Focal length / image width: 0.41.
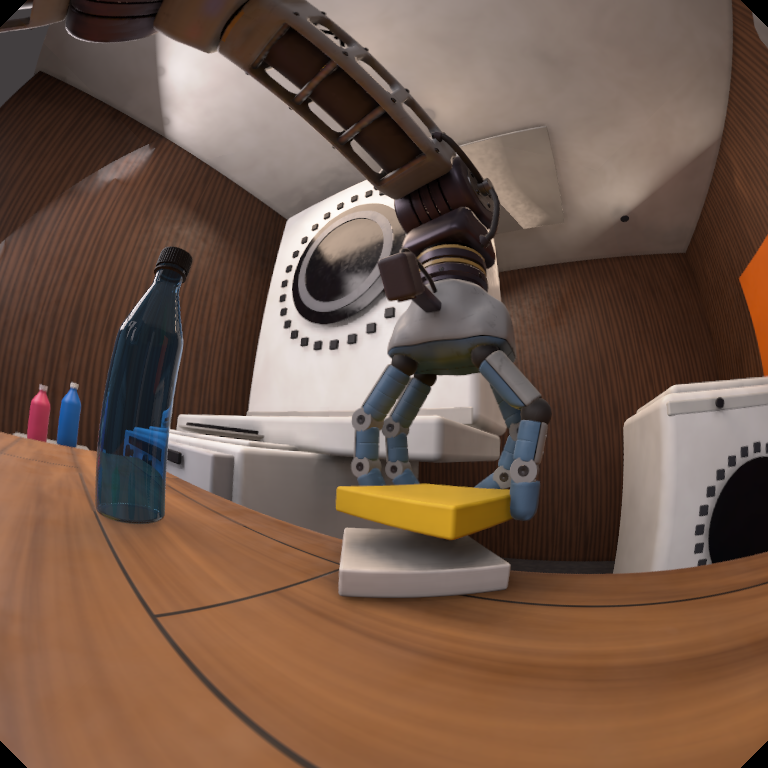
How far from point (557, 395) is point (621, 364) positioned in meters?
0.65

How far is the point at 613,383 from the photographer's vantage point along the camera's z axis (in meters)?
2.15

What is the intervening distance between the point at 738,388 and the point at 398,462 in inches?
47.81

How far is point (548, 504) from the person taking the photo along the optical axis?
7.318 ft

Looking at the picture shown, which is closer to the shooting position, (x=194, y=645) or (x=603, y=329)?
(x=194, y=645)

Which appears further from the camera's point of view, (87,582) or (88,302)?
(88,302)

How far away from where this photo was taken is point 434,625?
10.2 centimetres

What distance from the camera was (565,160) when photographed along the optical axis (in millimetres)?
1454

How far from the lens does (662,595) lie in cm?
8.4

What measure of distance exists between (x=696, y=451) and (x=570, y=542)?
187.5cm

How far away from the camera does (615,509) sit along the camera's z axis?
6.277 feet

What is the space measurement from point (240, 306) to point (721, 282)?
3.66 m

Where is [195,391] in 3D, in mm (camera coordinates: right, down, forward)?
(-1120, 45, 1648)

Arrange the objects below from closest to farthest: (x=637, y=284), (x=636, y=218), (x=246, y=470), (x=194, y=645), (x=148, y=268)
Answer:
(x=194, y=645), (x=246, y=470), (x=148, y=268), (x=636, y=218), (x=637, y=284)

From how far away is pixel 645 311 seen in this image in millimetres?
2061

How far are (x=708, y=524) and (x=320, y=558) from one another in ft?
3.80

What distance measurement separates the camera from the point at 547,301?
2.59 m

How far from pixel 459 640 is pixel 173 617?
0.11 m

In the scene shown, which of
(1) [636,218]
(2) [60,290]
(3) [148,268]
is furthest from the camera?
(1) [636,218]

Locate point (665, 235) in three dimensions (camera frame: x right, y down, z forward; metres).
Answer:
(2.477, -1.307, 1.768)

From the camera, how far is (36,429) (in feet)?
2.04

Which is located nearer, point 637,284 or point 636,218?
point 636,218

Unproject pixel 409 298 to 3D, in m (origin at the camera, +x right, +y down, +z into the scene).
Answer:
(0.014, -0.047, 0.170)
